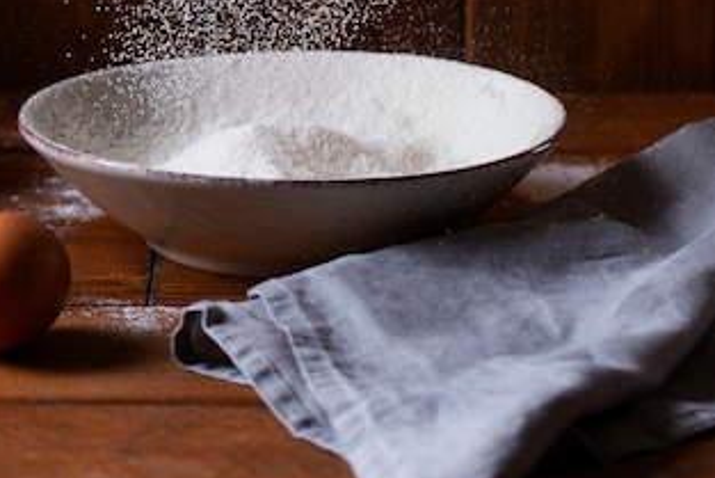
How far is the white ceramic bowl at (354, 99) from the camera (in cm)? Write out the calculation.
Edge pixels: (17, 123), (565, 123)
True size ≈ 22.9 cm
Size in the image = 565 − 17 = 548 px
Focal length ≈ 3310 px
Depth = focal length × true size ÷ size in the image = 3310 × 22.9 ÷ 548 = 138.3 cm
